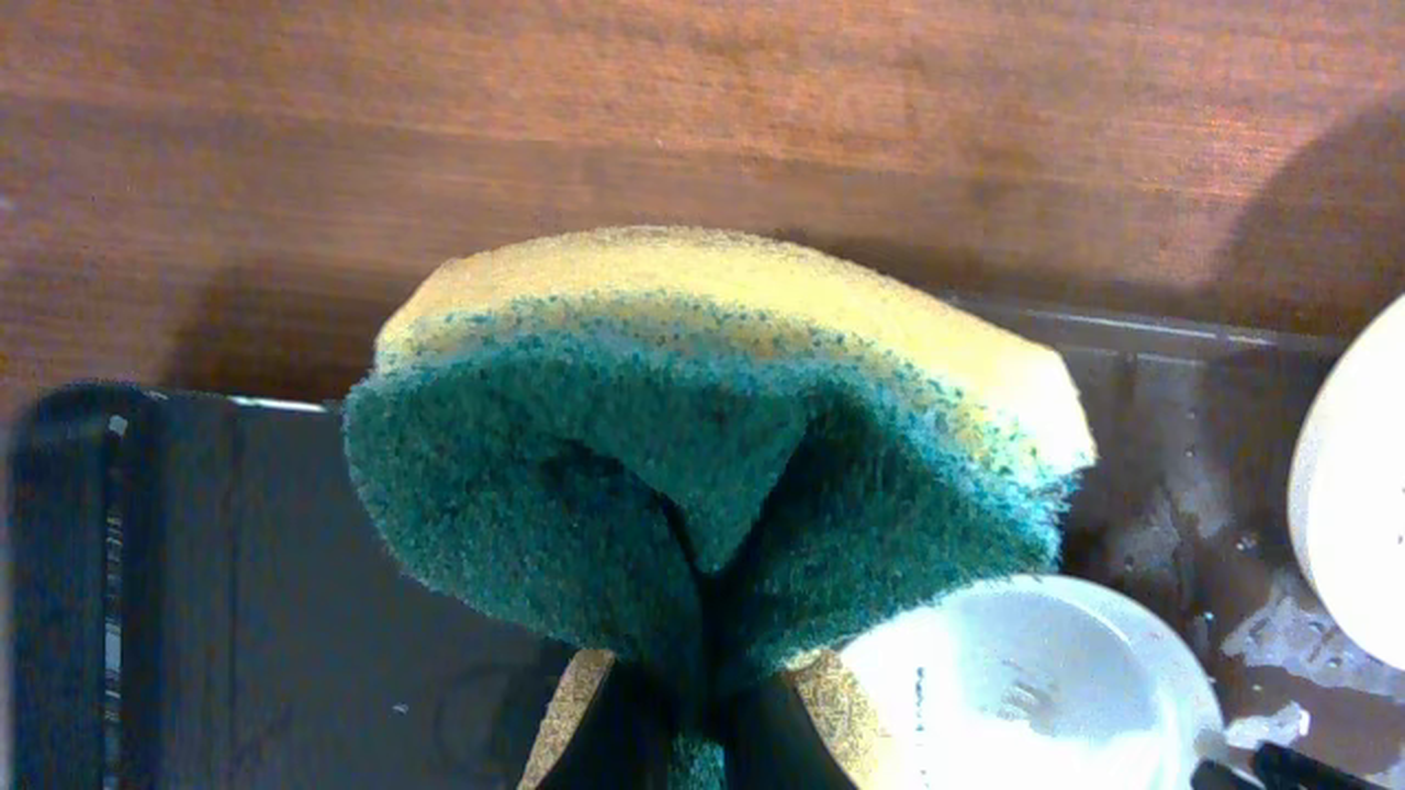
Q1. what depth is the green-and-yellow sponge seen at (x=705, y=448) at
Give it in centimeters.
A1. Roughly 6.6 cm.

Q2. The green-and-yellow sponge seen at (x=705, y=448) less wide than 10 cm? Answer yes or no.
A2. Yes.

